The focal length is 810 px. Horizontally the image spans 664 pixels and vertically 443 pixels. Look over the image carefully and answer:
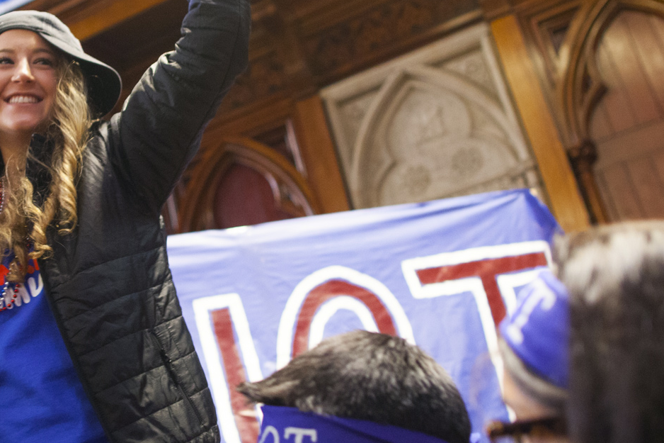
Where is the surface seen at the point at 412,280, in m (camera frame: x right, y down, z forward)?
(0.25, 0.19, 2.74)

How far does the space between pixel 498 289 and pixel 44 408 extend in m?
1.86

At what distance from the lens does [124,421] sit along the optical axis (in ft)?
3.71

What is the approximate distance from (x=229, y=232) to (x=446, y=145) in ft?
5.27

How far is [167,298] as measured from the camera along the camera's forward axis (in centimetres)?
127

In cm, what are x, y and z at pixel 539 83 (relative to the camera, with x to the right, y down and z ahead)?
(95, -65, 392)

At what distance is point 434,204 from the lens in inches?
113

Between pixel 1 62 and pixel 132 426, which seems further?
pixel 1 62

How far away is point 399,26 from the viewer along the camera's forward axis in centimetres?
425

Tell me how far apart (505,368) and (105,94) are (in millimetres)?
1071

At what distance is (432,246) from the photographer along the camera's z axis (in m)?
2.81

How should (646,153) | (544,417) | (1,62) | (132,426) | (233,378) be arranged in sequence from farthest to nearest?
1. (646,153)
2. (233,378)
3. (1,62)
4. (132,426)
5. (544,417)

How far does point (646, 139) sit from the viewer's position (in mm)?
3783

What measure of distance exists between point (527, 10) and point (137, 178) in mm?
3141

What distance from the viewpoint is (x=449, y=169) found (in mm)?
4007

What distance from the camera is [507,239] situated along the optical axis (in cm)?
287

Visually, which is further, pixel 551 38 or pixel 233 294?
pixel 551 38

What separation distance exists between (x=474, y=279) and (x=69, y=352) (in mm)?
1821

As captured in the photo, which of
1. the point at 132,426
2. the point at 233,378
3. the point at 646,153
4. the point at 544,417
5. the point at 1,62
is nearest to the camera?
the point at 544,417

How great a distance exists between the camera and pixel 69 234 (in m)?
1.24

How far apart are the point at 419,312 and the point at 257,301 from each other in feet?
1.72

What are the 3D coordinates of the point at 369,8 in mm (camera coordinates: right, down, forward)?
(188, -1123, 4276)
